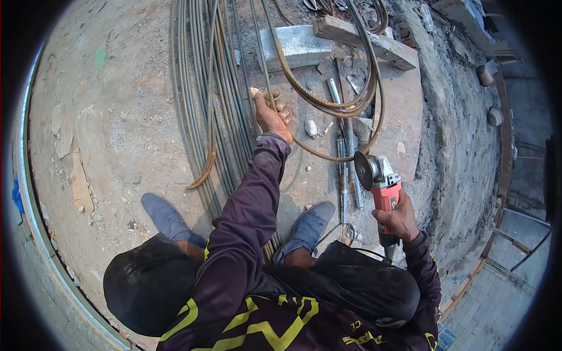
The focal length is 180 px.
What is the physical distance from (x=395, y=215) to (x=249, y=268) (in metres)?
0.302

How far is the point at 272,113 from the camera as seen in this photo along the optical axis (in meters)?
0.338

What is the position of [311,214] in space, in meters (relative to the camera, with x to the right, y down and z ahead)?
(0.091, 0.110, 0.575)

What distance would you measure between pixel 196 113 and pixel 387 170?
1.633 feet

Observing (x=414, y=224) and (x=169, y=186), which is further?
(x=169, y=186)

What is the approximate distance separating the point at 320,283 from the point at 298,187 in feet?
1.041

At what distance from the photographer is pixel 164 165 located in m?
0.457

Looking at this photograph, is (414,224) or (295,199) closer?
(414,224)

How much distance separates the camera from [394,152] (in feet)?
1.759

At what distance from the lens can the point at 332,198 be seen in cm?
62.4

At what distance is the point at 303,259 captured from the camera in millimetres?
496

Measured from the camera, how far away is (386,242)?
372 mm

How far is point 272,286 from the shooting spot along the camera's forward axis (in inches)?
14.41

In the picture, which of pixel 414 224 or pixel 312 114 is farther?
pixel 312 114

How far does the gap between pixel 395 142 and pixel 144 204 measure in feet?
2.770

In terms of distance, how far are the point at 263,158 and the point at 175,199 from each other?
0.350 m

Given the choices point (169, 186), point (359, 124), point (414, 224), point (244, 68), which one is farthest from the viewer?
point (359, 124)

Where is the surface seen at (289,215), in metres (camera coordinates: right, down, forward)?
(0.021, 0.118, 0.595)

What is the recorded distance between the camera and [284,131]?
359mm

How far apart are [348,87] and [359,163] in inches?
13.62

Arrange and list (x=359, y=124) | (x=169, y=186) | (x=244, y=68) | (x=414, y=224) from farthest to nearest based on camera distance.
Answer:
(x=359, y=124) → (x=169, y=186) → (x=244, y=68) → (x=414, y=224)

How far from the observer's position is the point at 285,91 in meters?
0.491

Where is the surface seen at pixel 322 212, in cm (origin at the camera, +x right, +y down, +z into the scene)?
(12.7, 10.5, 56.9)
